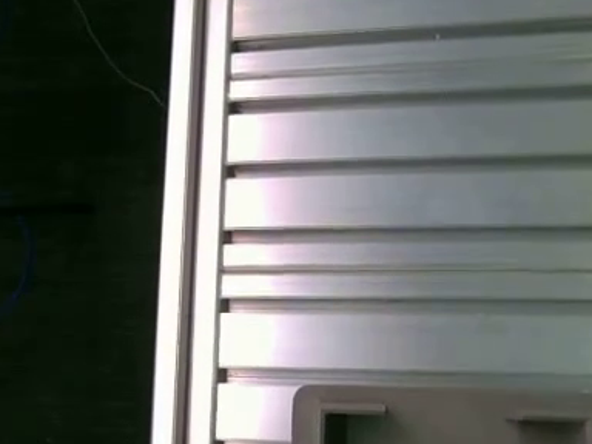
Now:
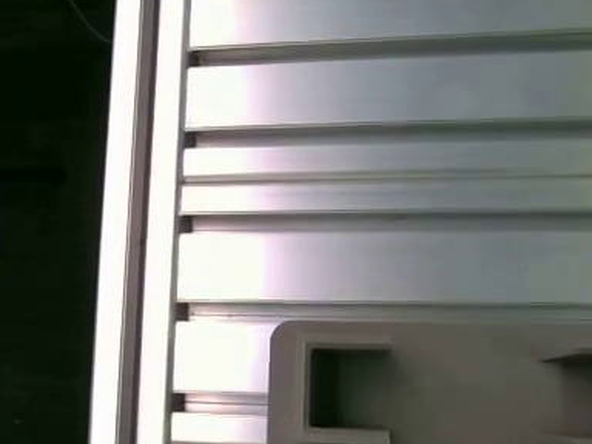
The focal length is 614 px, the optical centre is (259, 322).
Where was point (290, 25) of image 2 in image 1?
[309, 146]
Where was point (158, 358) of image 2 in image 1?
[203, 412]
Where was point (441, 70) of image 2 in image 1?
[431, 183]
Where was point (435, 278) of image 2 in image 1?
[425, 351]
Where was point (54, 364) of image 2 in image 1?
[83, 386]
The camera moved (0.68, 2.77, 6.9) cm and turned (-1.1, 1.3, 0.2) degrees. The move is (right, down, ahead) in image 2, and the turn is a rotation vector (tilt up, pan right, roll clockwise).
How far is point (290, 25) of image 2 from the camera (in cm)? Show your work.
Match in image 1: (309, 146)
Lens distortion: small
Corrected for the turn = (309, 146) rotated by (1.1, -1.3, -0.2) degrees = (295, 133)
Shift in y = 133 - 25 = 108 px
Pixels from centre = 133 - 322 = -189 px
Depth = (focal length * move down - pixels from centre * move ahead) / shift = (614 * 2.77 - (-189) * 6.9) / 108 = (1700.78 - (-1304.1)) / 108 = 3004.88 / 108 = 27.8 cm
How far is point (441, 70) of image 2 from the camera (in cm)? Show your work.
Match in image 1: (431, 183)
Lens distortion: small
Corrected for the turn = (431, 183) rotated by (1.1, -1.3, -0.2) degrees = (416, 171)
Shift in y = 171 - 70 = 101 px
Pixels from centre = 171 - 322 = -151 px
Depth = (focal length * move down - pixels from centre * move ahead) / shift = (614 * 2.77 - (-151) * 6.9) / 101 = (1700.78 - (-1041.9)) / 101 = 2742.68 / 101 = 27.2 cm
